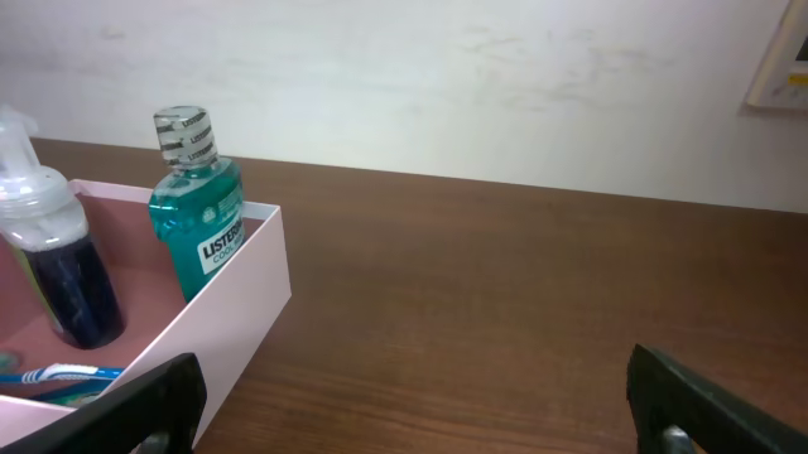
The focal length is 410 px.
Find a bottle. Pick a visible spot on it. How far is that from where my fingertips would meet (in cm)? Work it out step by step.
Where the fingertips would meet: at (399, 376), depth ≈ 9.5 cm
Bottle: at (197, 196), depth ≈ 25.9 cm
Ahead = object depth - fingertip depth = 25.9 - 9.5 = 16.4 cm
Right of the fingertips ≈ -12.8 cm
Down from the fingertips ≈ -5.4 cm
Distance = sqrt(ahead^2 + right^2 + down^2) = sqrt(16.4^2 + (-12.8)^2 + (-5.4)^2) = 21.5 cm
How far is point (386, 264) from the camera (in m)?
0.422
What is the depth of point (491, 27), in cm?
51.6
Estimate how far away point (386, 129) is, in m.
0.603
